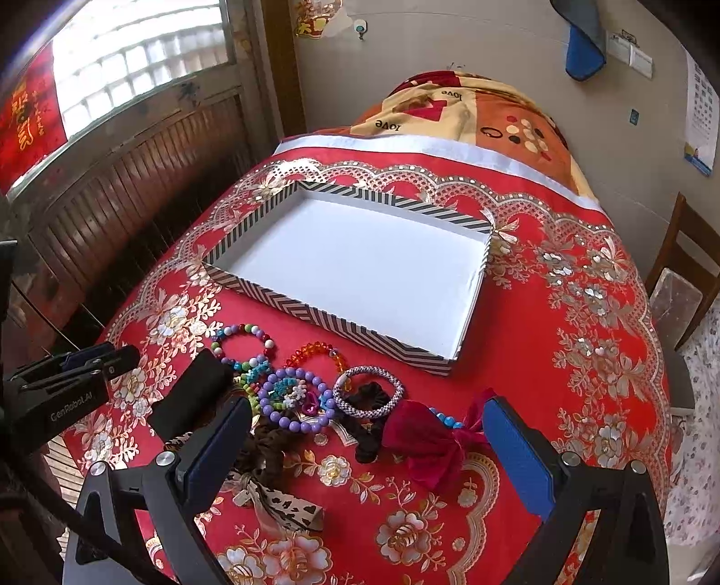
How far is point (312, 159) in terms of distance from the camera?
51.7 centimetres

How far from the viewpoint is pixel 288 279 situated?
34.2 cm

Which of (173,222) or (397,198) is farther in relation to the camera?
(173,222)

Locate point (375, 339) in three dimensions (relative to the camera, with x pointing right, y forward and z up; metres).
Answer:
(0.014, 0.247, -0.041)

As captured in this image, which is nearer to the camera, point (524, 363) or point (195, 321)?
point (524, 363)

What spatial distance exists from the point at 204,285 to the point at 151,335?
10.6 cm

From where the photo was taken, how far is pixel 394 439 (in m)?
0.190

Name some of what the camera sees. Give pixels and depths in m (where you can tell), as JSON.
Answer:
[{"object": "orange bead bracelet", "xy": [315, 352]}, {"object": "counter", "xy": [564, 361], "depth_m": 0.243}, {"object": "shallow striped tray", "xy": [324, 310]}, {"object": "woven bangle", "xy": [369, 391]}, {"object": "dark red bow", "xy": [428, 434], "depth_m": 0.193}, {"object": "black scrunchie", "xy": [372, 429], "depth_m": 0.205}]

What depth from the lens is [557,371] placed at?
0.237 meters

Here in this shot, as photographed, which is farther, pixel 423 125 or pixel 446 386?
pixel 423 125

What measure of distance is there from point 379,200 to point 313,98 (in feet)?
2.095

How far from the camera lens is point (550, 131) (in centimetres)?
48.8

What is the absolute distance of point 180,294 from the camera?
34.6 cm

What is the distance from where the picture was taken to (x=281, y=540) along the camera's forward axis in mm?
153

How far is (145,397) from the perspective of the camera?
0.794ft

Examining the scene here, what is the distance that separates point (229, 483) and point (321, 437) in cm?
9.3

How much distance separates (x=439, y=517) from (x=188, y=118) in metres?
0.812

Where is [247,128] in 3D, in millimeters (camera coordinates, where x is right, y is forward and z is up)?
(-321, 660, 479)
